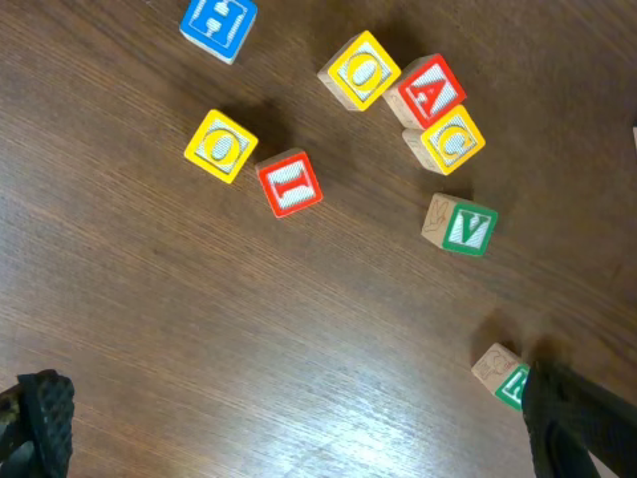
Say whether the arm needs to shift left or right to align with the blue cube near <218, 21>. left
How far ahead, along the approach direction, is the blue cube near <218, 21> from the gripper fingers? 17.3 cm
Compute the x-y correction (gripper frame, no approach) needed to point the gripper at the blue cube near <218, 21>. 3.3 cm left / 7.6 cm up
